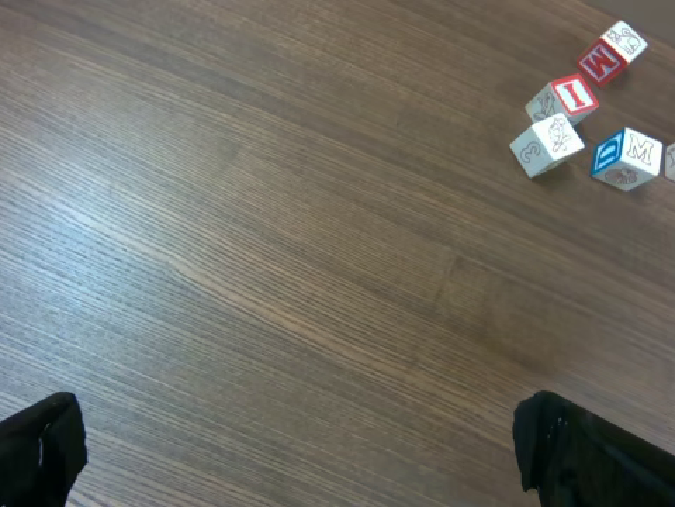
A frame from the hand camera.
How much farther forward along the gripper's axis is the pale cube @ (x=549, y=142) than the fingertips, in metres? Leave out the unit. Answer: 0.24
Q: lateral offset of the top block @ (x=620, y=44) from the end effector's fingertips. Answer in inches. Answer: 10 to the right
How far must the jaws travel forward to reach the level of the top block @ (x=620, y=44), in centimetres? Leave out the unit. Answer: 32
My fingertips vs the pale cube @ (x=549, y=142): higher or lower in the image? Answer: lower
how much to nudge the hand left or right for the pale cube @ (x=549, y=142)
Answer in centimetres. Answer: 17 to the right
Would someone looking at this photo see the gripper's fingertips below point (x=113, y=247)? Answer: yes
